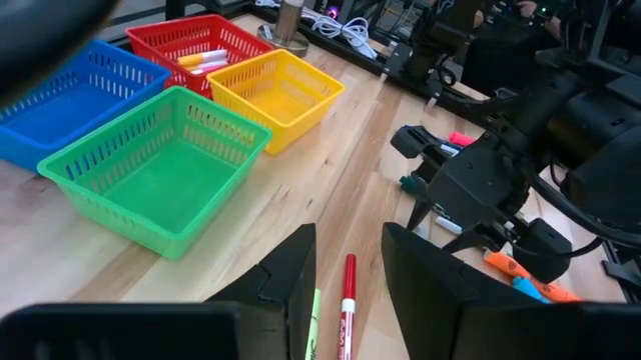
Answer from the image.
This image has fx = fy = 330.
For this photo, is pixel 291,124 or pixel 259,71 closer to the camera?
Pixel 291,124

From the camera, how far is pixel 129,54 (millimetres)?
Approximately 337 mm

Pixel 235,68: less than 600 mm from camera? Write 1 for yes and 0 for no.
1

